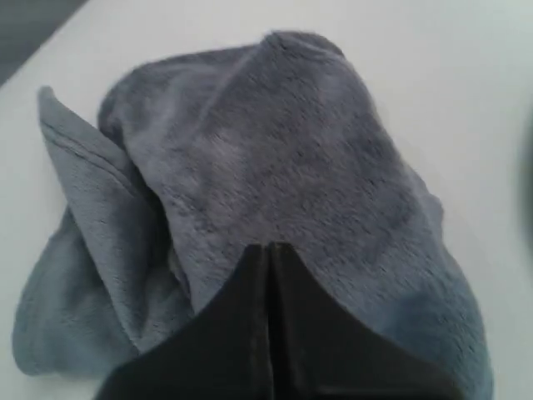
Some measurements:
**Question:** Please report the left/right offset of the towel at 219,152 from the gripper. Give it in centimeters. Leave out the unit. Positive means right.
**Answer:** -2.2

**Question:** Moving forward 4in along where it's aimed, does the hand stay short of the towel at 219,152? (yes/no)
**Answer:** no

